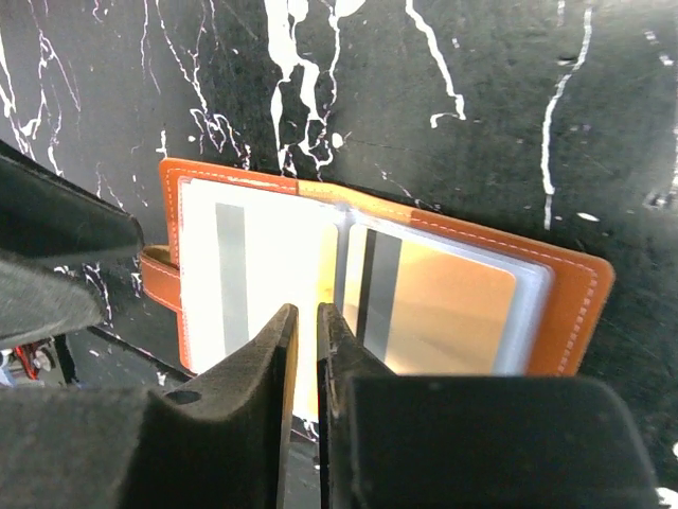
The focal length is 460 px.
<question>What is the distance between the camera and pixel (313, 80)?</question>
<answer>15.3 centimetres, roughly.</answer>
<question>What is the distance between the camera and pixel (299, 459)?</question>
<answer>23.9 centimetres, roughly.</answer>
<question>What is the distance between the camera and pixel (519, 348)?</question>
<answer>13.6 centimetres, roughly.</answer>
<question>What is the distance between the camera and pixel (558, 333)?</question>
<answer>13.3 centimetres, roughly.</answer>
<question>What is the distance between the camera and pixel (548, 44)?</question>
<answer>11.5 centimetres, roughly.</answer>
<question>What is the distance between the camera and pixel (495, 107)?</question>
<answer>12.6 centimetres, roughly.</answer>
